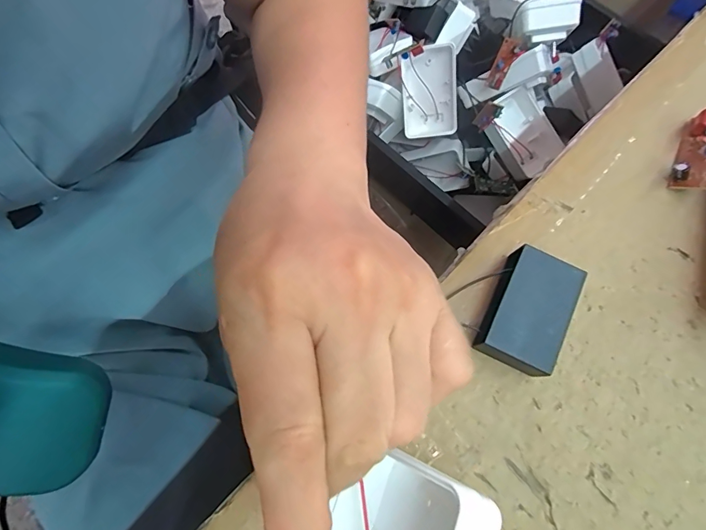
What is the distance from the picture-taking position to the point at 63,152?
7.22 inches

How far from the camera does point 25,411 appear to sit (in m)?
0.178

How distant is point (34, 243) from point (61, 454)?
145 millimetres

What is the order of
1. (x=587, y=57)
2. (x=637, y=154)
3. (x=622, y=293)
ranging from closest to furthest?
(x=622, y=293)
(x=637, y=154)
(x=587, y=57)

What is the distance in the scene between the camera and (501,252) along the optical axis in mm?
197

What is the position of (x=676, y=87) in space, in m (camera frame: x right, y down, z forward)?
(0.175, -0.097, 0.231)

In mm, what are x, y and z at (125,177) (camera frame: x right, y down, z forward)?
(-159, -61, 272)

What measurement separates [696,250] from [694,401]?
0.069 m

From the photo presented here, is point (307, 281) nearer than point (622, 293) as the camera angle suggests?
Yes

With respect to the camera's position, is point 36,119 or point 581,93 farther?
point 581,93

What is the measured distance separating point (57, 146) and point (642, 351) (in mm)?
279

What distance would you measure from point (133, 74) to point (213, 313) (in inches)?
10.68

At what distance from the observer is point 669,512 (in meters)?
0.167

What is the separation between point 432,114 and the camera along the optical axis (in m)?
0.466

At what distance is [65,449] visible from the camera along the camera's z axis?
188 millimetres

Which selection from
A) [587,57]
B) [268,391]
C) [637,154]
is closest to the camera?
[268,391]

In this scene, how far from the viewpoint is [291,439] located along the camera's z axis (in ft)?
0.309

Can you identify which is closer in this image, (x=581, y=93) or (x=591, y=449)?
(x=591, y=449)

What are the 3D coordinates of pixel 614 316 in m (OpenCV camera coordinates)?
(0.117, 0.023, 0.189)

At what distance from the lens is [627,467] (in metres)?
0.171

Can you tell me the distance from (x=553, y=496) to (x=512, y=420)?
31 millimetres

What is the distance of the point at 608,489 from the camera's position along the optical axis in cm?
16.8

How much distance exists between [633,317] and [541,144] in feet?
1.048
